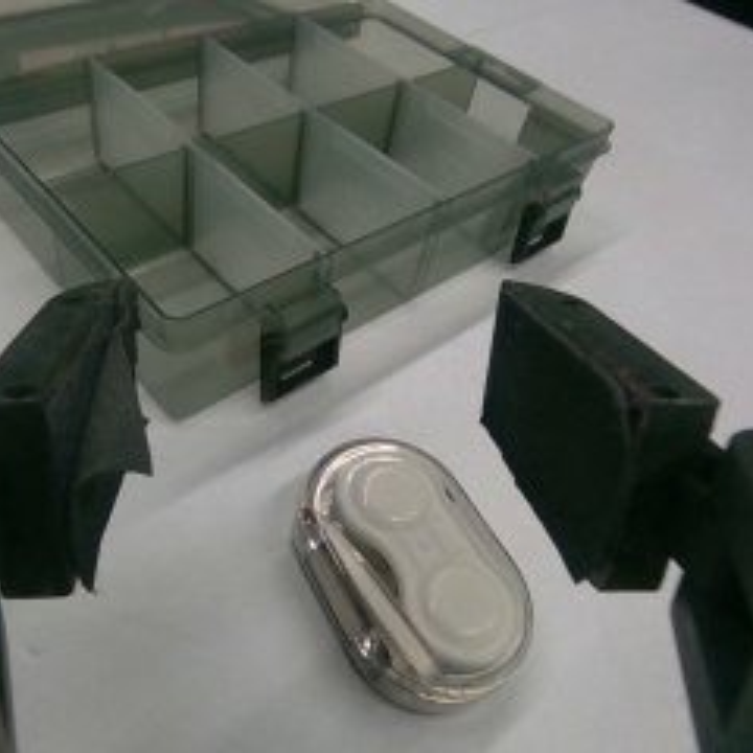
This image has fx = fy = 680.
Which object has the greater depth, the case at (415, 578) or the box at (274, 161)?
the box
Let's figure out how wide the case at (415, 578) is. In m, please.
0.061 m
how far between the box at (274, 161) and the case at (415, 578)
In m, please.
0.152 m
